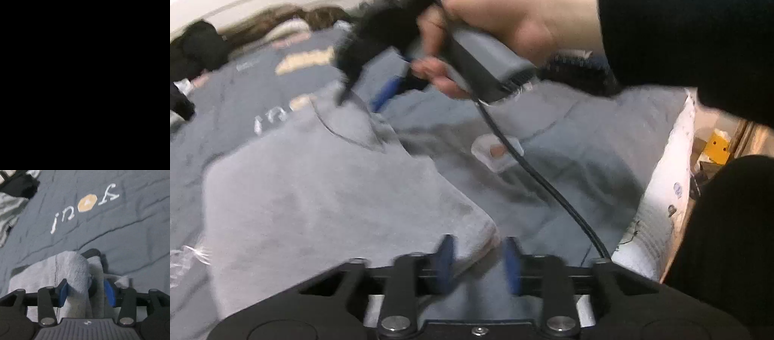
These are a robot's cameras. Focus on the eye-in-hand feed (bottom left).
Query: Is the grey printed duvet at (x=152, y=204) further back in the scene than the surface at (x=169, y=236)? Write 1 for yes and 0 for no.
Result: 1
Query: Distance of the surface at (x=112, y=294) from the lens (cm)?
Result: around 9.9 cm
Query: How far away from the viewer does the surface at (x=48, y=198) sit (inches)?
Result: around 18.9 in
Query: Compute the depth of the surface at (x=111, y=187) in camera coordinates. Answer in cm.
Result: around 30.7 cm
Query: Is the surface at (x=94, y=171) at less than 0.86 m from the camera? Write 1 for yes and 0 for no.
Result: 1
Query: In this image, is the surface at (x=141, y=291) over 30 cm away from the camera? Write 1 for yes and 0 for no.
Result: 0
